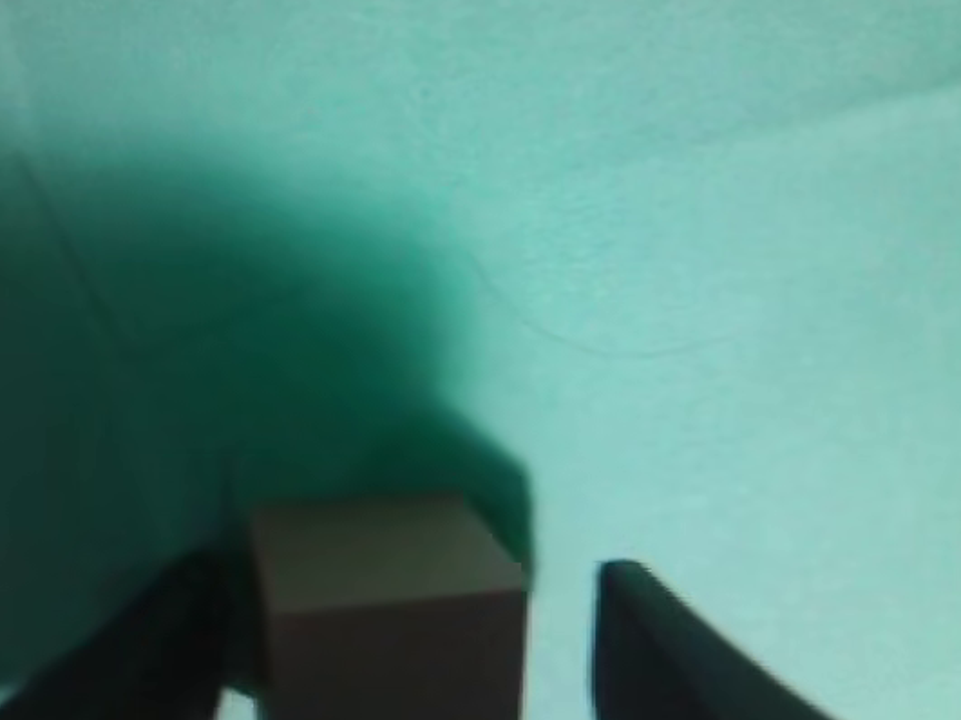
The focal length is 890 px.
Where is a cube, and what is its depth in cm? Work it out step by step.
Pixel: (386, 653)
Opposite edges: (266, 665), (523, 654)
Apparent span = √((523 - 266)² + (665 - 654)²) = 257 px
Actual span ≈ 3.0 cm
Distance = focal length · actual span / apparent span = 890 · 3.0 / 257 = 10.4 cm
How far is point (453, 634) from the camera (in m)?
0.101
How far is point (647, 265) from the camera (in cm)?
12.8
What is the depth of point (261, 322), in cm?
11.6
